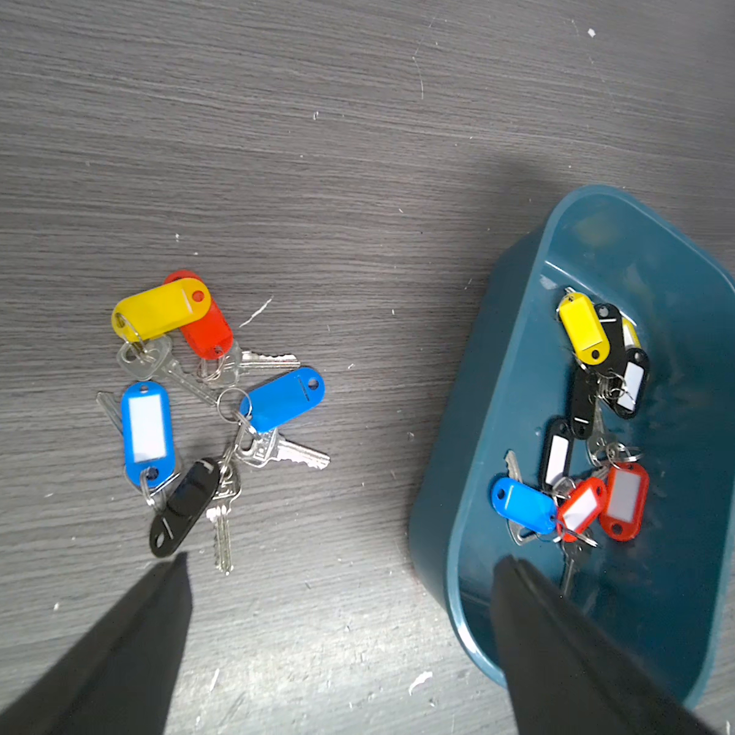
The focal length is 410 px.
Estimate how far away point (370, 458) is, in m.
0.239
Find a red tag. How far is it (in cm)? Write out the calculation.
Pixel: (626, 483)
Endpoints: (616, 539), (632, 463)
Span in pixels = √((632 − 616)² + (539 − 463)²) = 78 px
True span ≈ 4.7 cm
Depth = focal length × true span ÷ span in pixels = 410 × 4.7 ÷ 78 = 24.7 cm
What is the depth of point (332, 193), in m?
0.255
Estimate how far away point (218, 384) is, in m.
0.218
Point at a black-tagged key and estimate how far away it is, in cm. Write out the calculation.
Pixel: (190, 498)
Endpoints: (152, 552), (217, 462)
Span in pixels = √((217 − 152)² + (552 − 462)²) = 111 px
True span ≈ 5.0 cm
Depth = focal length × true span ÷ span in pixels = 410 × 5.0 ÷ 111 = 18.5 cm
